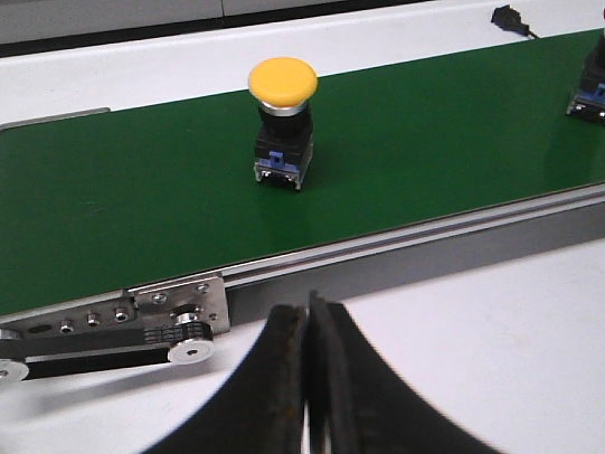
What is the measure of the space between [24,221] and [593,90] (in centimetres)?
37.0

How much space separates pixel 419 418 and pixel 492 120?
34.6 cm

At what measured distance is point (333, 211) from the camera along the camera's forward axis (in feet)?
1.098

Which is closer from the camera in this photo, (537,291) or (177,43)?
(537,291)

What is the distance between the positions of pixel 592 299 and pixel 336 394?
352 mm

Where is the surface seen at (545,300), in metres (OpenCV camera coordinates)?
(0.166, 0.050, 0.377)

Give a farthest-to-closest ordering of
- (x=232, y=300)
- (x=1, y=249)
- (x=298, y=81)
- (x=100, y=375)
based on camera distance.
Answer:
(x=232, y=300)
(x=100, y=375)
(x=1, y=249)
(x=298, y=81)

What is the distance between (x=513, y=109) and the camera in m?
0.390

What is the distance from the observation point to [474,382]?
34.3 centimetres

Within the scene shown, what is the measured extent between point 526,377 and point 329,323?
283 millimetres

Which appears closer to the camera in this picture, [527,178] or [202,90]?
[527,178]

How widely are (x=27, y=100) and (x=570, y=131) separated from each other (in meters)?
0.454

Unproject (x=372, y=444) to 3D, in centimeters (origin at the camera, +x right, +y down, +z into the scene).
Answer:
(0.8, 2.6, 6.7)

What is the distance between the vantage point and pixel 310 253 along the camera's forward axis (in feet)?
1.054

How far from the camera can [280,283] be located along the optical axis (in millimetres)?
388

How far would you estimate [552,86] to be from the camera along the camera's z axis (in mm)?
404

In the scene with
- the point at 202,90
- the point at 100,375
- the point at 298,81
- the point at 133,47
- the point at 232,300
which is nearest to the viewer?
the point at 298,81

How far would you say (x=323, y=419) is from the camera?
100 millimetres

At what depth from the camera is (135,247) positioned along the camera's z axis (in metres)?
0.321

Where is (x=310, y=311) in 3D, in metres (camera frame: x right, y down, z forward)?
(0.002, 0.019, 0.123)

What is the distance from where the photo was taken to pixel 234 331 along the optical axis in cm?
36.6

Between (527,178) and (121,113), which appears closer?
(527,178)

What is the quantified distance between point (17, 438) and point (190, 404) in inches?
3.91
